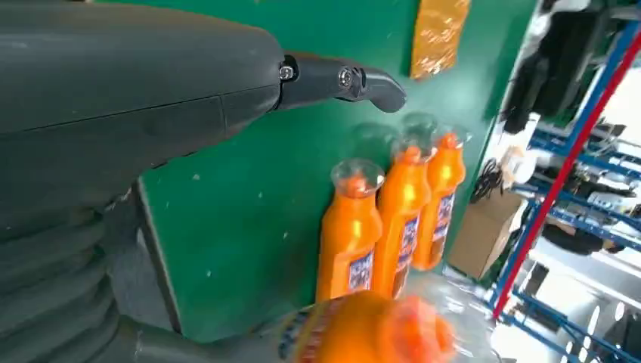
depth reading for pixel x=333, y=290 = 41.8 cm.
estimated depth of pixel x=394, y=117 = 46.0 cm.
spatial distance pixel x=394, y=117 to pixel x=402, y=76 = 5.6 cm.
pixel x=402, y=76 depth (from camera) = 43.5 cm.
